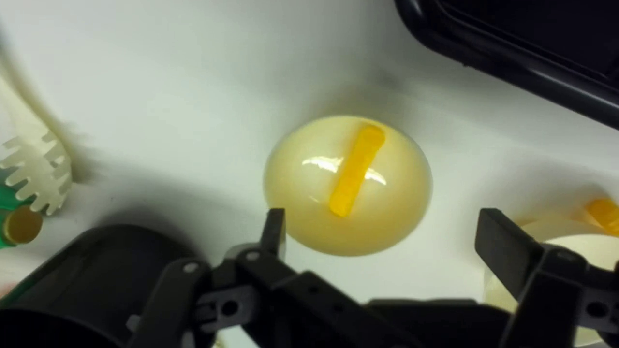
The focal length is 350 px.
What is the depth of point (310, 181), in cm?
20.1
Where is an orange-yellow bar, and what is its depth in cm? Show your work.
Pixel: (357, 171)
Endpoints: (342, 163), (365, 175)
Apparent size = √((365 − 342)² + (175 − 163)²) = 26 px
Actual size ≈ 1.4 cm
Distance from the camera = focal length × actual size ÷ apparent size = 350 × 1.4 ÷ 26 = 18.8 cm
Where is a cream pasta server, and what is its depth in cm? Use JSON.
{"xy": [43, 164], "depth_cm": 21.9}
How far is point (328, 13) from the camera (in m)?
0.167
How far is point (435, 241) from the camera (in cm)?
22.7
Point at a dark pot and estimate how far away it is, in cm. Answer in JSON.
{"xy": [130, 261], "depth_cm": 21.6}
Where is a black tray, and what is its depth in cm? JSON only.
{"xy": [508, 63], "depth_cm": 14.1}
